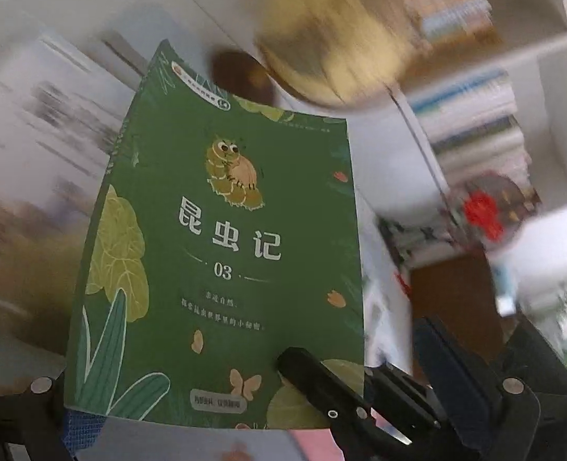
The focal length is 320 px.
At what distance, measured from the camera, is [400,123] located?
21.90 inches

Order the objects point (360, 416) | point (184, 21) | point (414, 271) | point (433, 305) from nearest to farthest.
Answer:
1. point (360, 416)
2. point (184, 21)
3. point (433, 305)
4. point (414, 271)

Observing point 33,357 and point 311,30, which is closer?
point 33,357

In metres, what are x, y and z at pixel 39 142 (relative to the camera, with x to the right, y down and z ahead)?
(-0.163, -0.058, 0.163)

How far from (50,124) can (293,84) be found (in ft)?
0.90

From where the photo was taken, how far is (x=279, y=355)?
0.496ft

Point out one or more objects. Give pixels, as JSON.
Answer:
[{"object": "thin green book", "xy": [222, 251]}]

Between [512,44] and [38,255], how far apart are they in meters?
0.70

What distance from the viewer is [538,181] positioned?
27.96 inches

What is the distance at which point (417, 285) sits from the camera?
859mm

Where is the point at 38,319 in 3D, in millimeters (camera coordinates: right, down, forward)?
(-142, 53, 140)

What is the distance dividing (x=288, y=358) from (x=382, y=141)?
0.54 metres

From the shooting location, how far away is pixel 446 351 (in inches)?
3.24

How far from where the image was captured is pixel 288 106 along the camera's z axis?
1.780ft

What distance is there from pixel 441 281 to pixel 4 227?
930 millimetres

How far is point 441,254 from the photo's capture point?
85.4cm

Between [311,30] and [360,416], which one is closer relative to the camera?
[360,416]

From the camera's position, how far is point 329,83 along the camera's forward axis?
0.33m
